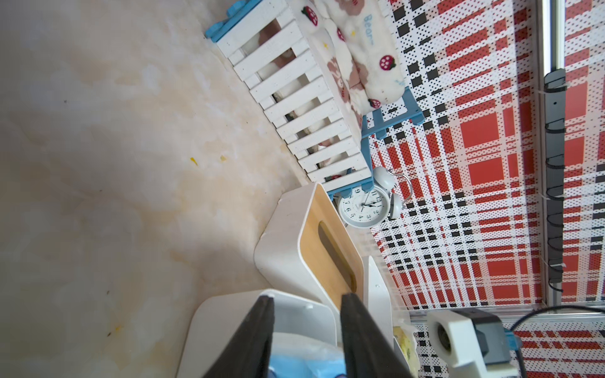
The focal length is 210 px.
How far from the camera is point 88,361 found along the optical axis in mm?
109

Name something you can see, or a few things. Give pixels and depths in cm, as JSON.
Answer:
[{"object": "box wall", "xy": [229, 314], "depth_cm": 13.9}]

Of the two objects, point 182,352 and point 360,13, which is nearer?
point 182,352

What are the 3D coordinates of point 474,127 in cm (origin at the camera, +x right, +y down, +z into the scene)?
(41.7, -13.7, 52.4)

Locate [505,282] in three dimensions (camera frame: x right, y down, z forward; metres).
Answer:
(0.686, 0.308, 0.730)

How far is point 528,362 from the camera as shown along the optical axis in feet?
2.188

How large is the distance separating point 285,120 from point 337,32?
0.247m

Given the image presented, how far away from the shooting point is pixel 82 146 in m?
0.130

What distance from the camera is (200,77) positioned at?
0.752 feet

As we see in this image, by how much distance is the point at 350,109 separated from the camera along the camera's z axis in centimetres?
40.8

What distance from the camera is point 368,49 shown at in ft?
1.427

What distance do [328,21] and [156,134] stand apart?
400mm

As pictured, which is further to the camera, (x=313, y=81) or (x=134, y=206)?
(x=313, y=81)

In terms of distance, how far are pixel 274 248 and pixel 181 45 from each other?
0.216 meters

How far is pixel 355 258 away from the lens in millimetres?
332

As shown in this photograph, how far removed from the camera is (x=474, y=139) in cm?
53.8

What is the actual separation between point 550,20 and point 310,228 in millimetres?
541

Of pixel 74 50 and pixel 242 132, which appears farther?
pixel 242 132
